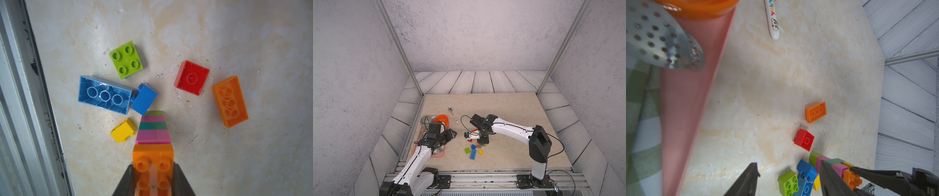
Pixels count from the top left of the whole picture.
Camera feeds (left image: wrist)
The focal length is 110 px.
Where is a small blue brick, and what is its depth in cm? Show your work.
Position in the image: (144, 99)
Opposite edges: (134, 110), (150, 86)
Size in the image = √((150 - 134)² + (110 - 86)²) = 29 px
Actual size ≈ 3.4 cm
Depth = focal length × actual size / size in the image = 110 × 3.4 / 29 = 12.9 cm
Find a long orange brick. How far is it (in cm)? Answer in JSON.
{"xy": [230, 101], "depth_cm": 15.9}
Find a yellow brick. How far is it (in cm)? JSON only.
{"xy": [123, 130], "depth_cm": 16.1}
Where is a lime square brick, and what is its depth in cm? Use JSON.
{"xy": [125, 59], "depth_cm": 13.3}
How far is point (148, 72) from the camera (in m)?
0.156
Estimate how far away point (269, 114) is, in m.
0.173
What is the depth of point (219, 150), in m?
0.188
